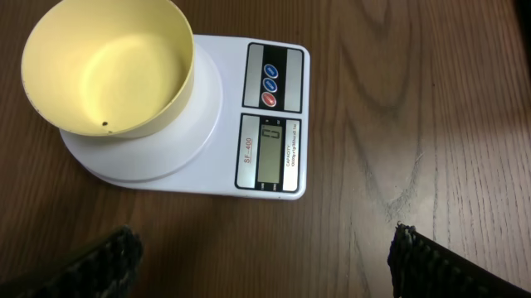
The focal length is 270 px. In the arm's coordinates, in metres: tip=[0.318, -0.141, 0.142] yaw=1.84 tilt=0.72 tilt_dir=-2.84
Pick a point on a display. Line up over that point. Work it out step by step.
Display: pixel (270, 157)
Going straight down, the gripper lands at: (270, 230)
Gap right in the image ~ 0.000 m
Gap up in the image ~ 0.062 m
Image right, in the arm's axes = (cos(yaw), sin(yaw)) = (cos(1.84), sin(1.84)) = (-0.266, 0.964)
Image up, in the arm's axes = (-sin(yaw), cos(yaw)) = (-0.964, -0.266)
Move = gap right * image right + gap up * image up = 0.000 * (-0.266, 0.964) + 0.062 * (-0.964, -0.266) = (-0.060, -0.016) m
Goal = tip + move = (0.318, -0.141) + (-0.060, -0.016) = (0.258, -0.157) m
Length of the move = sqrt((-0.060)**2 + (-0.016)**2) = 0.062 m
Lined up already (within 0.02 m)? 0.062 >= 0.02, so no
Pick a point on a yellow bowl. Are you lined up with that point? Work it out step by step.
Yellow bowl: pixel (108, 57)
Going straight down, the gripper lands at: (270, 230)
Gap right in the image ~ -0.139 m
Gap up in the image ~ 0.141 m
Image right, in the arm's axes = (cos(yaw), sin(yaw)) = (cos(1.84), sin(1.84)) = (-0.266, 0.964)
Image up, in the arm's axes = (-sin(yaw), cos(yaw)) = (-0.964, -0.266)
Move = gap right * image right + gap up * image up = -0.139 * (-0.266, 0.964) + 0.141 * (-0.964, -0.266) = (-0.099, -0.172) m
Goal = tip + move = (0.318, -0.141) + (-0.099, -0.172) = (0.219, -0.313) m
Length of the move = sqrt((-0.099)**2 + (-0.172)**2) = 0.198 m
Lined up (within 0.02 m)? 0.198 >= 0.02, so no
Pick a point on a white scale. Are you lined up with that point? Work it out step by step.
White scale: pixel (229, 151)
Going straight down, the gripper lands at: (270, 230)
Gap right in the image ~ -0.036 m
Gap up in the image ~ 0.066 m
Image right, in the arm's axes = (cos(yaw), sin(yaw)) = (cos(1.84), sin(1.84)) = (-0.266, 0.964)
Image up, in the arm's axes = (-sin(yaw), cos(yaw)) = (-0.964, -0.266)
Move = gap right * image right + gap up * image up = -0.036 * (-0.266, 0.964) + 0.066 * (-0.964, -0.266) = (-0.054, -0.052) m
Goal = tip + move = (0.318, -0.141) + (-0.054, -0.052) = (0.264, -0.193) m
Length of the move = sqrt((-0.054)**2 + (-0.052)**2) = 0.075 m
Lined up (within 0.02 m)? 0.075 >= 0.02, so no
